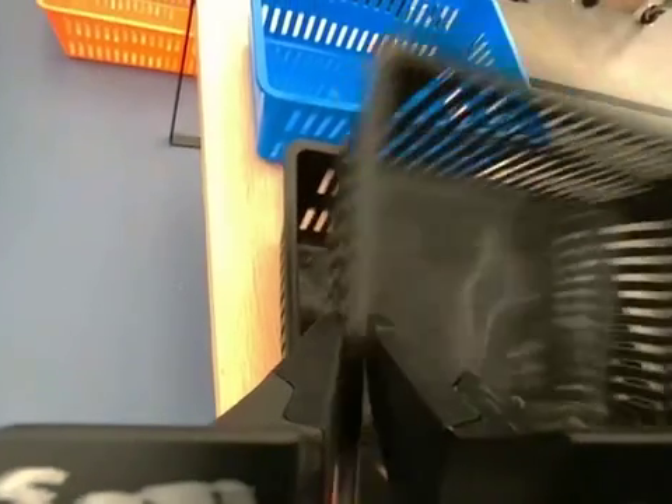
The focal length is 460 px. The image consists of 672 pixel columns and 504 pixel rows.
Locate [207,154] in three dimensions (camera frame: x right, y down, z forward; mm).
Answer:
(-63, -47, 217)

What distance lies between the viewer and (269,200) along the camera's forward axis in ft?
0.72

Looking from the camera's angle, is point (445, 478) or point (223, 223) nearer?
point (445, 478)

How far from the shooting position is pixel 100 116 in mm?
365

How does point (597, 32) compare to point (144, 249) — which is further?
point (597, 32)

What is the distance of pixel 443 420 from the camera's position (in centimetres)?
6.2

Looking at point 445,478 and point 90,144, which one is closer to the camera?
point 445,478

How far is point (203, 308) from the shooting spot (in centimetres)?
33.4

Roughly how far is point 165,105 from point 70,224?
142 mm

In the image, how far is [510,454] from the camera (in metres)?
0.05

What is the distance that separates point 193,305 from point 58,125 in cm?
18.3

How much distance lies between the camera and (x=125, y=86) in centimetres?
38.7

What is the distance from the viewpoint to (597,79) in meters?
2.77

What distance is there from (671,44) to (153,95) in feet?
13.50

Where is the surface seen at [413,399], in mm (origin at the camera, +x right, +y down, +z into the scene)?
(12, 23, 72)

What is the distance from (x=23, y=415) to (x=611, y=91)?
3.27 meters

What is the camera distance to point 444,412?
6.3 cm

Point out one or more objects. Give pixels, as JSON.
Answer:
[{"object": "blurred black basket", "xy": [515, 240]}]
